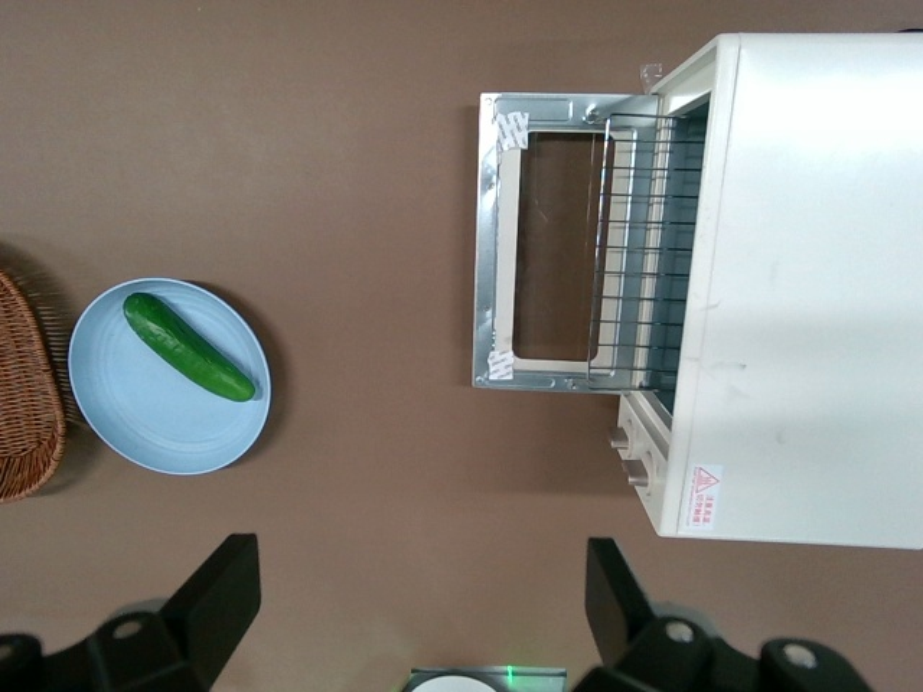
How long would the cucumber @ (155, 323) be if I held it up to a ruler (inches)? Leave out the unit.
6.3
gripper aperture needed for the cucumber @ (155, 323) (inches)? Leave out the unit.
1.6
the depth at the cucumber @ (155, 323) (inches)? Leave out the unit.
22.5
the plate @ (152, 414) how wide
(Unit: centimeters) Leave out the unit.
21.8
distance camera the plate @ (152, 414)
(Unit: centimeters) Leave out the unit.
63.3
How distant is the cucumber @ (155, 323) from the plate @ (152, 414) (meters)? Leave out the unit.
0.124
